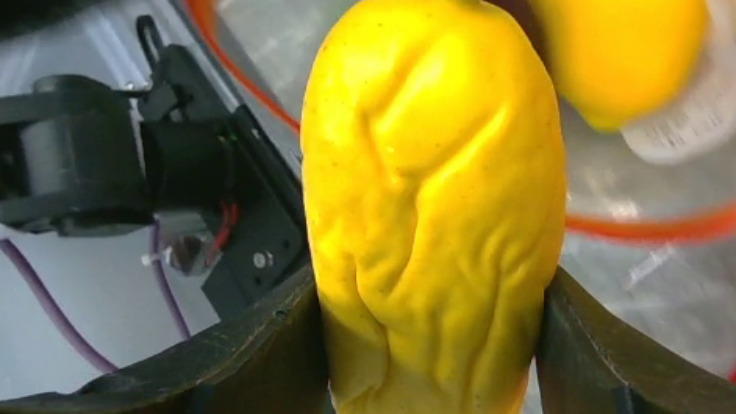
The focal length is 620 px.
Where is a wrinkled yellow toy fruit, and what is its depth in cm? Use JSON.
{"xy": [435, 152], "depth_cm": 9.6}
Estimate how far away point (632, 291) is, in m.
0.31
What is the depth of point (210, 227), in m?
0.45
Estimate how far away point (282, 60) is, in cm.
42.0
